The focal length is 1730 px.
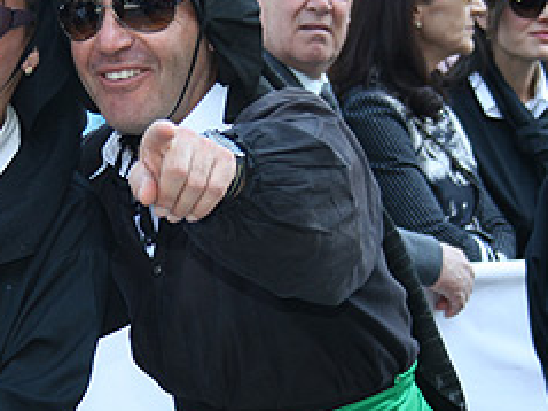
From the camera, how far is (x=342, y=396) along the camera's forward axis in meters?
3.20

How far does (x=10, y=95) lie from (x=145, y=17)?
0.35 m

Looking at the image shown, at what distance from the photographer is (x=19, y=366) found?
3024 mm

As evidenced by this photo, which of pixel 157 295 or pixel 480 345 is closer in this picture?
pixel 157 295

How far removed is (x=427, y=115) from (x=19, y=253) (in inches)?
111

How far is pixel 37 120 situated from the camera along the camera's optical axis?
10.7 ft

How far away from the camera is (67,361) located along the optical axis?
3.05m

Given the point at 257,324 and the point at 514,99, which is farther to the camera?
the point at 514,99

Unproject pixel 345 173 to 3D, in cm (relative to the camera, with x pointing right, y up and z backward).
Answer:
(12, 5, -288)

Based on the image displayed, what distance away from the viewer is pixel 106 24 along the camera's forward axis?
306 cm

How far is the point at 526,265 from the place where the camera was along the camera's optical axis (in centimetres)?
522

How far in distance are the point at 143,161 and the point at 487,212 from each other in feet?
10.8

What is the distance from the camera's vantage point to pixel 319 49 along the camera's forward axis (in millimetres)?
5450

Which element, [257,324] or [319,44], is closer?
[257,324]

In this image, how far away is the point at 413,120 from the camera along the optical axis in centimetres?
561

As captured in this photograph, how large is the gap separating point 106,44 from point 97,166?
0.32 metres

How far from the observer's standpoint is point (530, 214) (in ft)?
19.7

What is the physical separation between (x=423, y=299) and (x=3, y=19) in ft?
3.23

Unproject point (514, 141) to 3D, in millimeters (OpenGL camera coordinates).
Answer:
(837, 224, -6157)

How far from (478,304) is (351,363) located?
235 cm

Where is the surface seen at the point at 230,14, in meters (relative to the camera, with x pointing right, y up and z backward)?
(-0.08, 0.34, -3.12)
